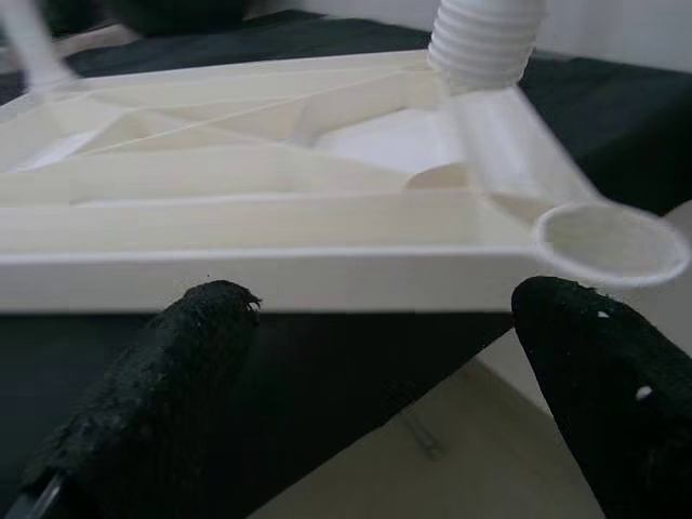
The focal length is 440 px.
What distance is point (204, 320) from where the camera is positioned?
7.8 centimetres

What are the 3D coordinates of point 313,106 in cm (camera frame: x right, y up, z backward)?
(-2.5, 10.6, -30.4)

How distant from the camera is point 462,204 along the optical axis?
0.174 m

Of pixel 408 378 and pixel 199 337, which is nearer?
pixel 199 337

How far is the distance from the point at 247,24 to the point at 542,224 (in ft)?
2.938

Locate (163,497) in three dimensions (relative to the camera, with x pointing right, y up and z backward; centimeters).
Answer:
(-2.6, -3.3, -6.0)

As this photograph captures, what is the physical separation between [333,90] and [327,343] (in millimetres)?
192

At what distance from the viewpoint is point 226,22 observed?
876 millimetres

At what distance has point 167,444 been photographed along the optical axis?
60 mm

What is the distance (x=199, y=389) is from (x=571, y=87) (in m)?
0.439

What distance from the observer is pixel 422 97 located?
0.334 meters

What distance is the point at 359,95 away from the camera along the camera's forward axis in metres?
0.318

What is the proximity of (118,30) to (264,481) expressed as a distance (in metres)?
0.955

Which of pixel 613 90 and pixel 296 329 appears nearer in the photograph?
pixel 296 329

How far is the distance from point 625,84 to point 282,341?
402mm

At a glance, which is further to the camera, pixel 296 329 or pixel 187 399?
pixel 296 329

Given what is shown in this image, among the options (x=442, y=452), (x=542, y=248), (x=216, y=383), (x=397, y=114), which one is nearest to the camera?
(x=216, y=383)

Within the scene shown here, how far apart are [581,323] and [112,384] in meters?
0.074

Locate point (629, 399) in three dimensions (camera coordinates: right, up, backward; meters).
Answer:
(0.039, -0.020, -0.062)

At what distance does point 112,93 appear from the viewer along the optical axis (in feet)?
1.261

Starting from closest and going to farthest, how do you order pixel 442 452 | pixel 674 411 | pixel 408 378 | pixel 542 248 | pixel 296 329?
pixel 674 411 → pixel 542 248 → pixel 296 329 → pixel 408 378 → pixel 442 452

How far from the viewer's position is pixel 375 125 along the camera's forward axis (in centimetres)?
31.4

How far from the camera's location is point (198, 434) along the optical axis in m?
0.068
